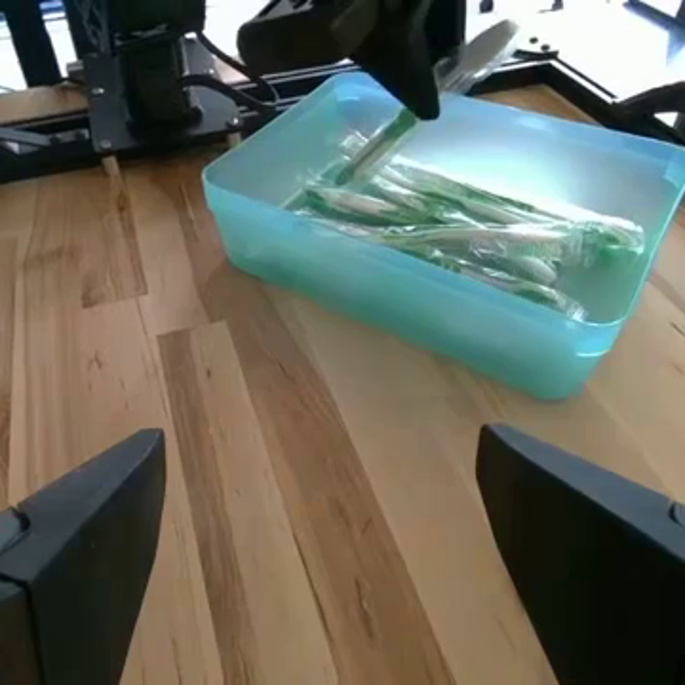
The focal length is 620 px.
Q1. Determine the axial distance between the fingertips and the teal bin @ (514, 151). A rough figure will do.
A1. 36 cm.

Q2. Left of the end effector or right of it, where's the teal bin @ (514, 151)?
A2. Right.

